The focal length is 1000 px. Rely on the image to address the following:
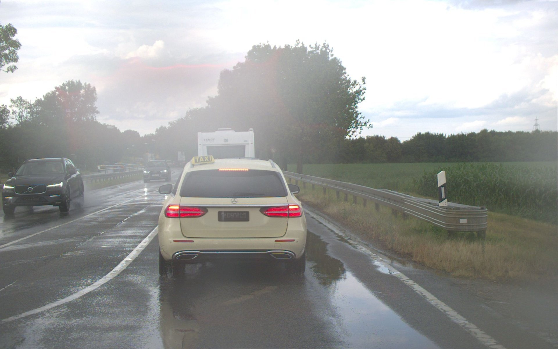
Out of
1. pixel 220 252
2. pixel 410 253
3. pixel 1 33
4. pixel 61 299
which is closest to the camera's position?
pixel 61 299

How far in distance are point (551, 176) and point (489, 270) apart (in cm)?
2460

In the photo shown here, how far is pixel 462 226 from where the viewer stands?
14832 millimetres

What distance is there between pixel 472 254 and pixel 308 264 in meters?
2.65

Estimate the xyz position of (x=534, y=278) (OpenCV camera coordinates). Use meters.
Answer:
(3.01, 1.25, 11.66)

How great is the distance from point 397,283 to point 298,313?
2547 millimetres

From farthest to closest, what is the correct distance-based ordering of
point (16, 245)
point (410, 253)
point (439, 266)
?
point (16, 245) > point (410, 253) > point (439, 266)

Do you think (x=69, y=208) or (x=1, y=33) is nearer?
(x=69, y=208)

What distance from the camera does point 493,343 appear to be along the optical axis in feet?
26.6

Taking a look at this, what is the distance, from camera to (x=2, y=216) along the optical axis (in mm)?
32035

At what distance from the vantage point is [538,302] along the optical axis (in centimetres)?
1059

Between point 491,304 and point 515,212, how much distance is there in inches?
1045

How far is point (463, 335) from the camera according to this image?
334 inches

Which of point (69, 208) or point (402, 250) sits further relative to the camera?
point (69, 208)

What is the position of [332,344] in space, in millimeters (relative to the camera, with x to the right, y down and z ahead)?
(446, 1399, 8072)

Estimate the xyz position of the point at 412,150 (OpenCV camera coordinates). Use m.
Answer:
(2.11, -0.32, 15.54)

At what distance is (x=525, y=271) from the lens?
1211cm

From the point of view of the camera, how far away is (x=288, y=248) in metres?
11.5

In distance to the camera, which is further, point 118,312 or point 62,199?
point 62,199

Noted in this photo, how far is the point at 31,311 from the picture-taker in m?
9.99

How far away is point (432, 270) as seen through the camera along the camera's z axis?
44.8ft

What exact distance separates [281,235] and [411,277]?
195 cm

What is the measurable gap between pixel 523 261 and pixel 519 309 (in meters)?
2.81
